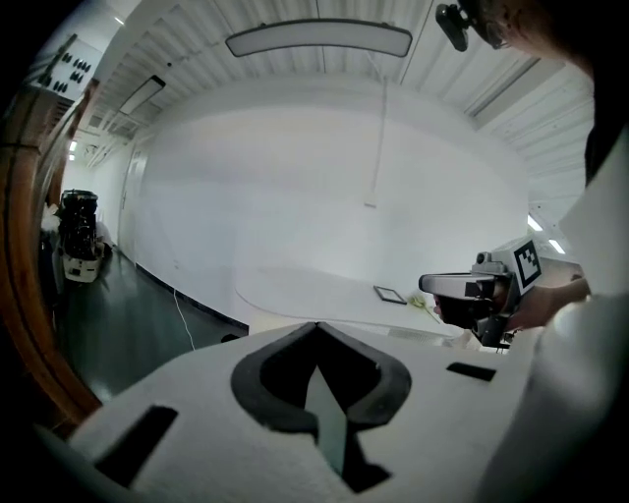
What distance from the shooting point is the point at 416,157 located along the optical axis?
3.018ft

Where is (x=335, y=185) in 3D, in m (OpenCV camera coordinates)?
(0.150, -0.477, 1.029)

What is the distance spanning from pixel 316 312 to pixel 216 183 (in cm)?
140.0

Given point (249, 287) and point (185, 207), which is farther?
point (185, 207)

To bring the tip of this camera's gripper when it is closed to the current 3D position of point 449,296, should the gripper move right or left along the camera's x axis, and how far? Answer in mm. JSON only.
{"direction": "right", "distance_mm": 181}

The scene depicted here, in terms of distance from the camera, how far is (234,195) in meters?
1.141

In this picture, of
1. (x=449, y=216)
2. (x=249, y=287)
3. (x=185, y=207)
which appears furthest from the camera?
(x=185, y=207)

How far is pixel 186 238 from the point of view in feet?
4.138

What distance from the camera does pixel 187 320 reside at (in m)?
1.098

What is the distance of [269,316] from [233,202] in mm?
1033

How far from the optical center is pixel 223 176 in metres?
1.140

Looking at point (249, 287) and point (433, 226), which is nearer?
point (249, 287)

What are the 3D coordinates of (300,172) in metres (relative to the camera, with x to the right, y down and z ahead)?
(-0.113, -0.595, 1.053)

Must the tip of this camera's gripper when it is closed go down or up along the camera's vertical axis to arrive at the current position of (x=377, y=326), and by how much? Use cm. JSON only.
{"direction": "down", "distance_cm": 24.8}

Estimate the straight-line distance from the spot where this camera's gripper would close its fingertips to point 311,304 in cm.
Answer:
51.4

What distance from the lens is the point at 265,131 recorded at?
3.451 ft

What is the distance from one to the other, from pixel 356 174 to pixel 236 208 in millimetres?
1004

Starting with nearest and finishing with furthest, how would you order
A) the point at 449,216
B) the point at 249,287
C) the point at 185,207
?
the point at 249,287 < the point at 449,216 < the point at 185,207

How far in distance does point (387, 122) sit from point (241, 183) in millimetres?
1327

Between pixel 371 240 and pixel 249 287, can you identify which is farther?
pixel 371 240

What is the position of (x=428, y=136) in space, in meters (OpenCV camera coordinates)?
(0.957, -0.962, 0.875)

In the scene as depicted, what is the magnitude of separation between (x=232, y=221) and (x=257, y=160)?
0.559 metres

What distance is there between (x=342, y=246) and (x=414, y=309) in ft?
2.043

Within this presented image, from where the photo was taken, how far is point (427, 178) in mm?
926

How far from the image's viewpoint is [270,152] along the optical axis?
3.498ft

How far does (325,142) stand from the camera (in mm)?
1003

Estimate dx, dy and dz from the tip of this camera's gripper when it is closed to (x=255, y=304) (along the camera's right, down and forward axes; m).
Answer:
(-0.224, 0.142, 0.385)
